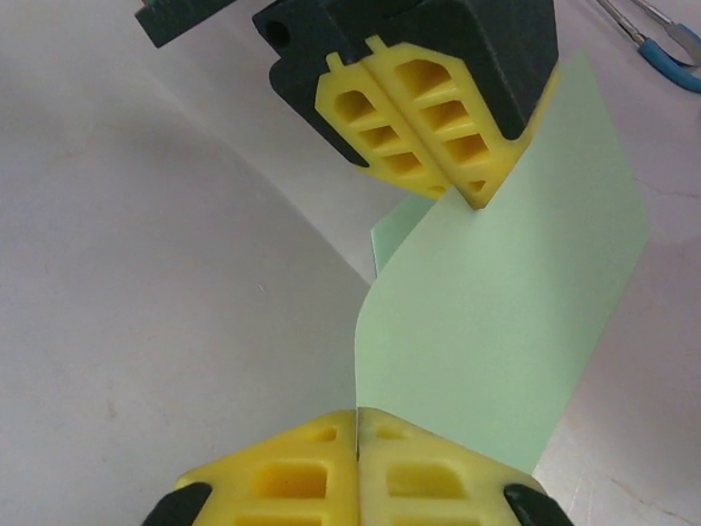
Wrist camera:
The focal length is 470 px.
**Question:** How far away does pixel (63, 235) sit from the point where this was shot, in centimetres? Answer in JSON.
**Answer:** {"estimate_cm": 15.1}

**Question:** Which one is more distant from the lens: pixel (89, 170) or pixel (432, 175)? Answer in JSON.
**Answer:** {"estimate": "pixel (89, 170)"}

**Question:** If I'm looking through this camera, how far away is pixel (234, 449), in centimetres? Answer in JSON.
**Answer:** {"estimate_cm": 13.5}

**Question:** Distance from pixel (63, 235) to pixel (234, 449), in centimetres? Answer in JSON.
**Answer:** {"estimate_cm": 8.9}

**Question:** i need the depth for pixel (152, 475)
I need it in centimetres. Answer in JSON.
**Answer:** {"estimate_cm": 12.6}

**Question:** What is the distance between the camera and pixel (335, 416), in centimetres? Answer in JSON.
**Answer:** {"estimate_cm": 8.6}

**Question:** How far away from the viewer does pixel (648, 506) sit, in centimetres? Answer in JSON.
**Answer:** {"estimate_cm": 16.3}

